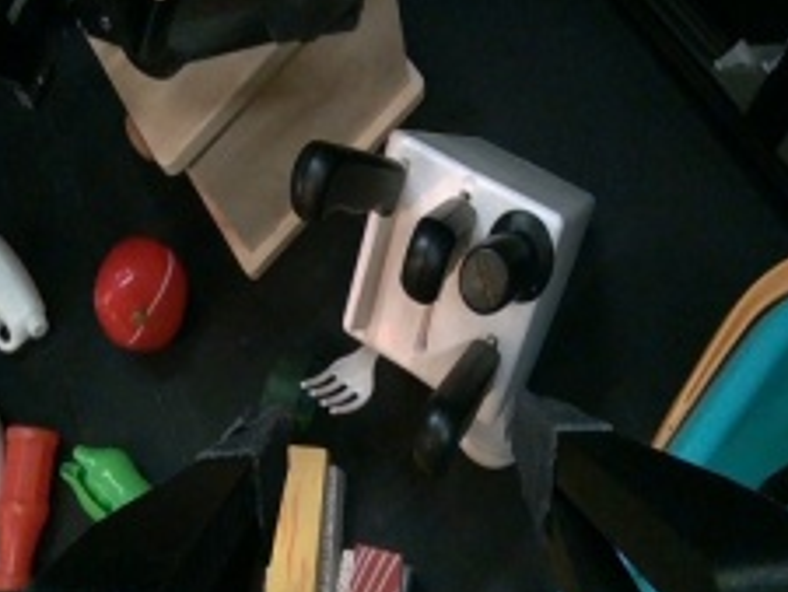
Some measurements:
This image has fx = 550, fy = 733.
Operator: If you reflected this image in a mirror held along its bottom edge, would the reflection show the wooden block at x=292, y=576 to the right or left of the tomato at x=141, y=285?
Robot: Right.
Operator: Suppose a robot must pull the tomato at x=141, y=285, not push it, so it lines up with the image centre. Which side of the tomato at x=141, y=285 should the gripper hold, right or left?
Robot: Right.
